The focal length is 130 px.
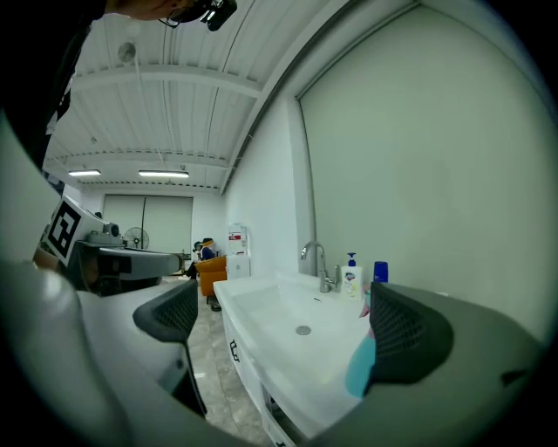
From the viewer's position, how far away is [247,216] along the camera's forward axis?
1817mm

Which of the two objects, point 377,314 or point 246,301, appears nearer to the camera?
point 377,314

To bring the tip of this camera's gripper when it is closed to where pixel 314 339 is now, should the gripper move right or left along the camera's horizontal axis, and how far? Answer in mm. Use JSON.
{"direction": "right", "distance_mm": 138}

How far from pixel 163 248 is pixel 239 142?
3637 mm

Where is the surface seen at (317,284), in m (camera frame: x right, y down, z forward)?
(0.201, 0.350, 0.661)

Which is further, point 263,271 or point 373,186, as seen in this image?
point 263,271

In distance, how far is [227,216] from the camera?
325.2 centimetres

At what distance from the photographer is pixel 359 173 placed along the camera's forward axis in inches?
25.93

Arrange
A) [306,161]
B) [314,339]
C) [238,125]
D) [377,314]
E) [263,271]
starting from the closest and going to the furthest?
[377,314] → [314,339] → [306,161] → [263,271] → [238,125]

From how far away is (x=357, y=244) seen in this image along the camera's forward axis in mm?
666

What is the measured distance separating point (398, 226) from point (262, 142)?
155.7cm

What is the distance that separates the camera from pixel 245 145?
2178 millimetres

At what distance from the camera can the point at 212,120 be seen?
1.579m

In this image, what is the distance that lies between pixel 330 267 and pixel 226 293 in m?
0.646

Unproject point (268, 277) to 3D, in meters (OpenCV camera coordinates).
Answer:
(-0.092, 0.417, 0.910)

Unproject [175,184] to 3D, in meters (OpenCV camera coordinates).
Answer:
(-3.259, -1.088, 3.390)

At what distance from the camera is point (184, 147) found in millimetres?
1996

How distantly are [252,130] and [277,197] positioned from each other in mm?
1467

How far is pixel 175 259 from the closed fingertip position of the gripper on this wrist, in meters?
0.126

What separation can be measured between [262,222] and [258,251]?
13.60 inches

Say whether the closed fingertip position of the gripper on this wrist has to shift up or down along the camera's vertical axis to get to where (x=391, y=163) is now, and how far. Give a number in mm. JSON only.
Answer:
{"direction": "up", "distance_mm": 326}

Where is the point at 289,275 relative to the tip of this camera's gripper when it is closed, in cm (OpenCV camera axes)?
(6.9, 32.7, 75.3)

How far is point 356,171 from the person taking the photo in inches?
26.65

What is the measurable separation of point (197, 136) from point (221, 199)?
99.93 inches

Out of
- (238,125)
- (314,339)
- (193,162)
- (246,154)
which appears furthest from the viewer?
(193,162)

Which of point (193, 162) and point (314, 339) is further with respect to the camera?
point (193, 162)

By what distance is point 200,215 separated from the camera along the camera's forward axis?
3774mm
